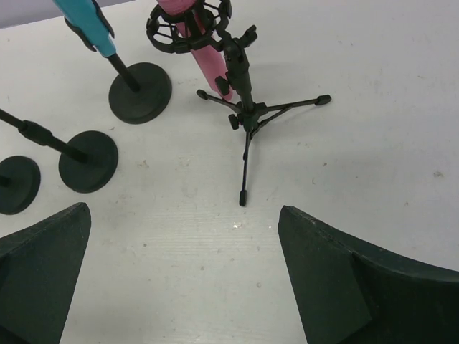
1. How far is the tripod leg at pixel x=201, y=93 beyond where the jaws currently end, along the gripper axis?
Counting only the direction the gripper points, the tripod leg at pixel x=201, y=93 is ahead of the jaw tips by 33.5 cm.
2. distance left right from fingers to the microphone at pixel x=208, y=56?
Measured sideways from the fingers, the position of the microphone at pixel x=208, y=56 is 2.6 cm to the right.
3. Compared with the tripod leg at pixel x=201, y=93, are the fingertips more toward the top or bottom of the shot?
The fingertips are closer to the bottom edge than the tripod leg at pixel x=201, y=93.
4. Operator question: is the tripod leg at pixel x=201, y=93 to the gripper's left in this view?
no
